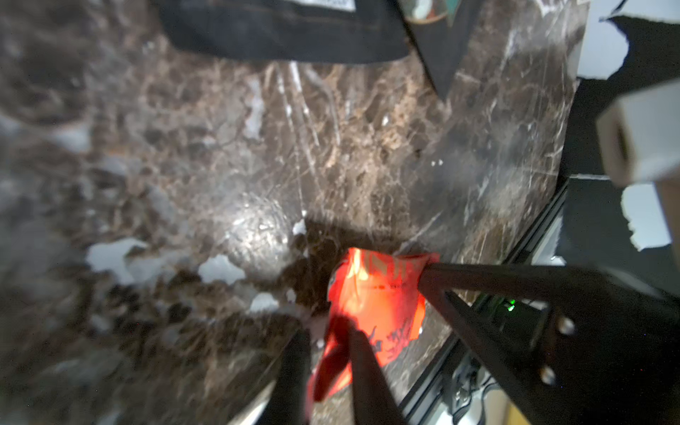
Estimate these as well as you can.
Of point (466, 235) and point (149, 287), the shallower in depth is point (149, 287).
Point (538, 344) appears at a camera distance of 0.091 m.
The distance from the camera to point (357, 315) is 0.099 m.
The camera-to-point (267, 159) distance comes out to 0.072 m.
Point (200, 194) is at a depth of 0.063 m.
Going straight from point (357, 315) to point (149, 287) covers 0.073 m.
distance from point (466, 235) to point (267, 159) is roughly 0.166 m
